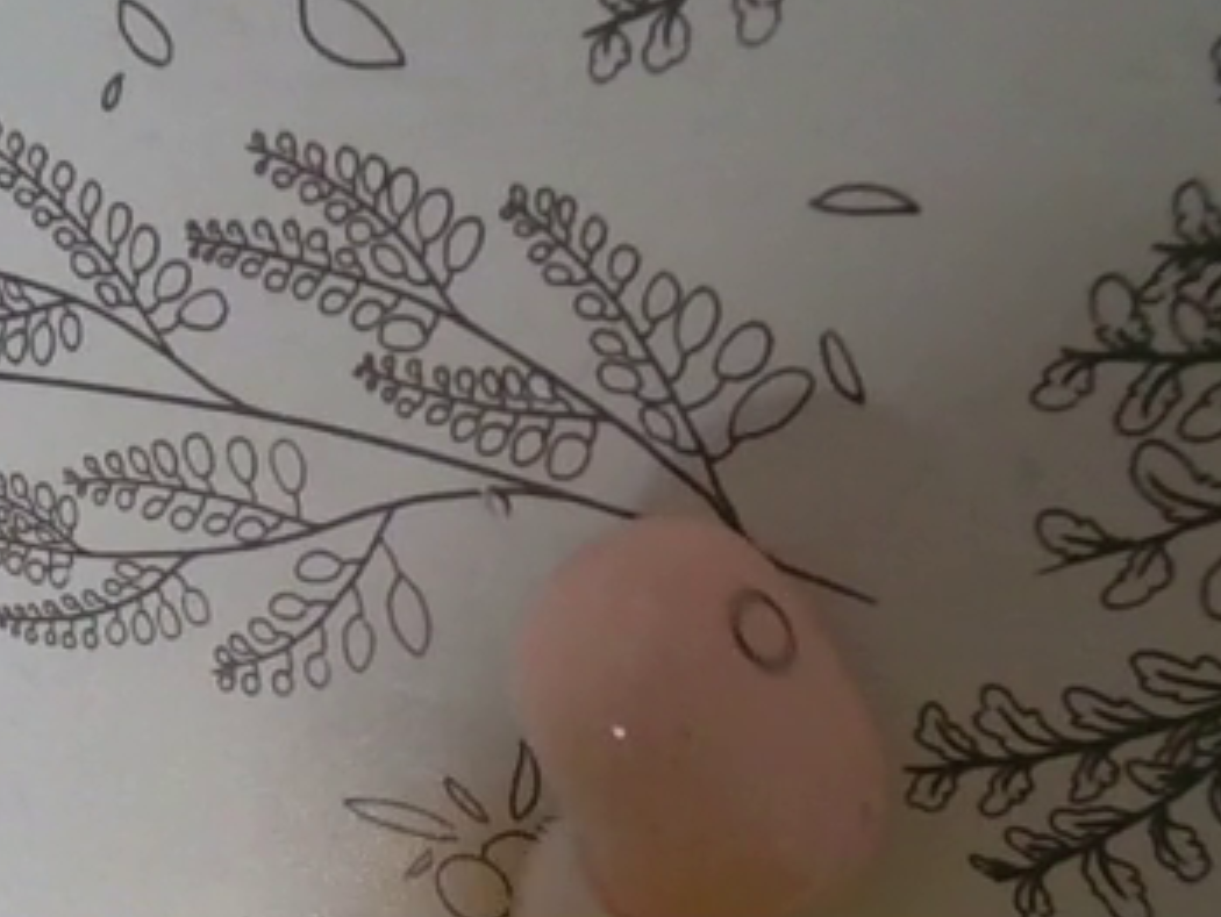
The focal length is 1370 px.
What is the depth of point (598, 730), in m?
0.076
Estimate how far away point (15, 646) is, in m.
0.096
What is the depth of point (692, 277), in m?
0.071
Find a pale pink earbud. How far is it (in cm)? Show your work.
Location: (699, 730)
Edge pixels: (543, 766), (881, 761)
Span in the image = sqrt((881 - 543)^2 + (766 - 761)^2) = 338 px
True span ≈ 1.9 cm
Distance = focal length * true span / span in the image = 1370 * 1.9 / 338 = 7.7 cm
